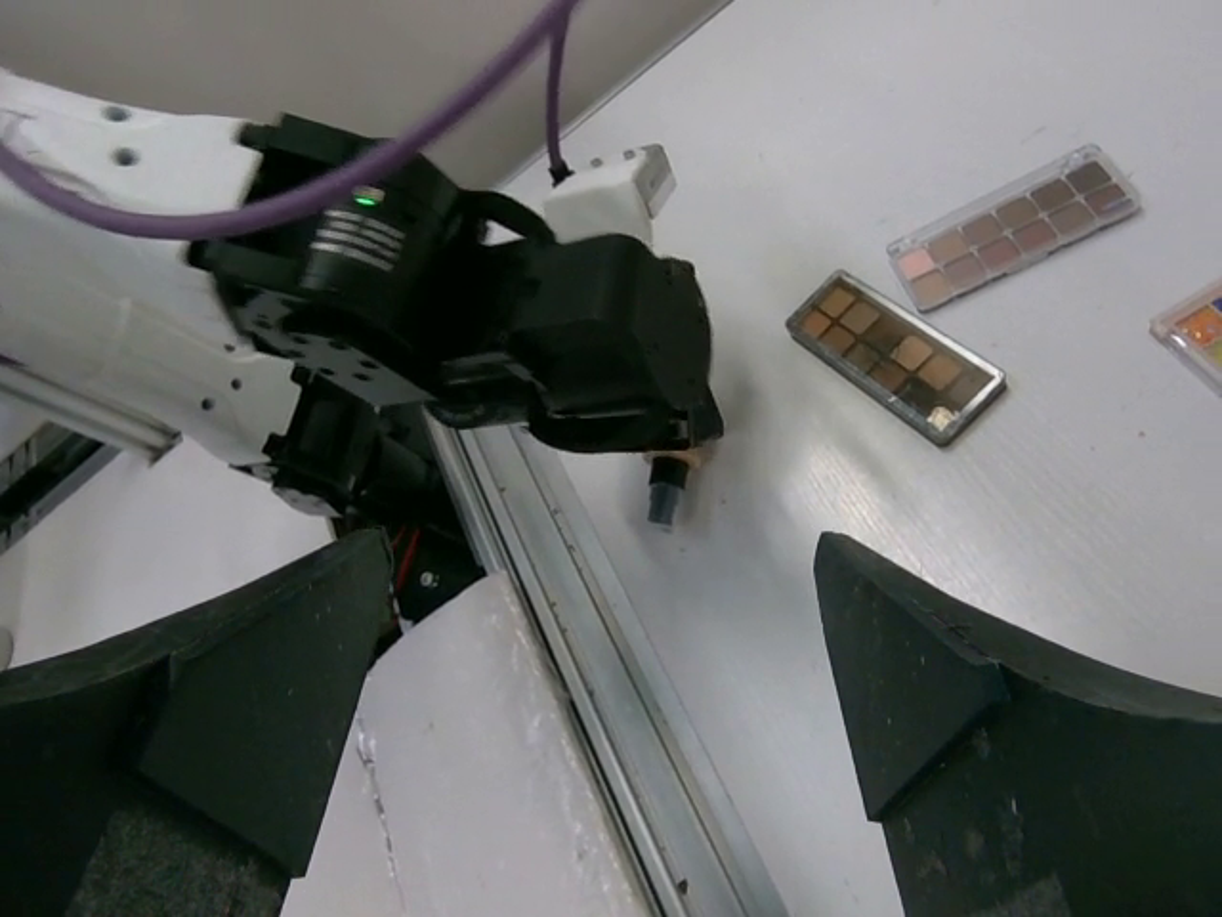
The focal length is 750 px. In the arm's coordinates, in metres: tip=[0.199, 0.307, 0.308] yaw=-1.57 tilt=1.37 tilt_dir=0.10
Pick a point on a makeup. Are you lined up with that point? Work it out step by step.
Makeup: pixel (1190, 329)
Spot straight below the gripper: (867, 729)
Gap right in the picture ~ 0.190 m
Gap up in the picture ~ 0.181 m
Picture right, in the arm's axes = (cos(yaw), sin(yaw)) = (cos(-1.57), sin(-1.57)) = (0.001, -1.000)
Picture up, in the arm's axes = (-sin(yaw), cos(yaw)) = (1.000, 0.001)
Move = gap right * picture right + gap up * picture up = 0.190 * (0.001, -1.000) + 0.181 * (1.000, 0.001) = (0.181, -0.190) m
New position = tip + move = (0.199, 0.307) + (0.181, -0.190) = (0.380, 0.117) m
Length of the move = sqrt(0.181**2 + (-0.190)**2) = 0.262 m
Lined up (within 0.02 m)? 0.262 >= 0.02, so no
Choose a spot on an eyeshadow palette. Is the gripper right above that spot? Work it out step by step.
Eyeshadow palette: pixel (1045, 211)
Spot straight below the gripper: (867, 729)
Gap right in the picture ~ 0.146 m
Gap up in the picture ~ 0.279 m
Picture right, in the arm's axes = (cos(yaw), sin(yaw)) = (cos(-1.57), sin(-1.57)) = (0.001, -1.000)
Picture up, in the arm's axes = (-sin(yaw), cos(yaw)) = (1.000, 0.001)
Move = gap right * picture right + gap up * picture up = 0.146 * (0.001, -1.000) + 0.279 * (1.000, 0.001) = (0.279, -0.146) m
New position = tip + move = (0.199, 0.307) + (0.279, -0.146) = (0.478, 0.161) m
Length of the move = sqrt(0.279**2 + (-0.146)**2) = 0.315 m
Lined up (within 0.02 m)? 0.315 >= 0.02, so no
